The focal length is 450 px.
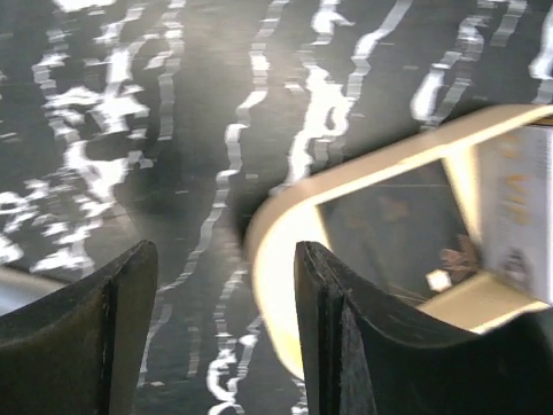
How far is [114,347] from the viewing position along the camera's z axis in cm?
9.5

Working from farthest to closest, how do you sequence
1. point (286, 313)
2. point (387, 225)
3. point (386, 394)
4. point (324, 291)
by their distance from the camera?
point (387, 225)
point (286, 313)
point (324, 291)
point (386, 394)

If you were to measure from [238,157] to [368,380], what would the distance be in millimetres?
173

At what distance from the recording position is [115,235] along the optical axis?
0.229 metres

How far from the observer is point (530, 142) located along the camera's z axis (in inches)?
8.46

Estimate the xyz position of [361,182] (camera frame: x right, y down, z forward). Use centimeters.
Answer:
(3.9, -1.1, 20.9)

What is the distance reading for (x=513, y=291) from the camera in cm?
25.2

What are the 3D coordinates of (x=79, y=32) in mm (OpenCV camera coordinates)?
(-91, -81, 201)

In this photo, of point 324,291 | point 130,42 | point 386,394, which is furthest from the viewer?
point 130,42

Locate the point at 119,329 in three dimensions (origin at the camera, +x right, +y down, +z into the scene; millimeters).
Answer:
(-35, 27, 99)

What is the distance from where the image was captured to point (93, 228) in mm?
225

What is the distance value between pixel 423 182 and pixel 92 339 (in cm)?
20.7

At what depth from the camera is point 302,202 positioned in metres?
0.210

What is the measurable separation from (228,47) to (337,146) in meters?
0.076

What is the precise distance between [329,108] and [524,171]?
0.099 metres

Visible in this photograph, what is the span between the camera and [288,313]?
231 mm

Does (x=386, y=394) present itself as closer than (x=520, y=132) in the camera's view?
Yes

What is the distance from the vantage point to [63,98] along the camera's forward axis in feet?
0.678

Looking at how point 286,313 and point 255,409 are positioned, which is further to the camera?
point 255,409

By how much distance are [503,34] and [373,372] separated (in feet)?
0.782

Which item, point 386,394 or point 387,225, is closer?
point 386,394

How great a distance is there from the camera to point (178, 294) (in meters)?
0.244

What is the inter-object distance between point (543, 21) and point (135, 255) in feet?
0.822
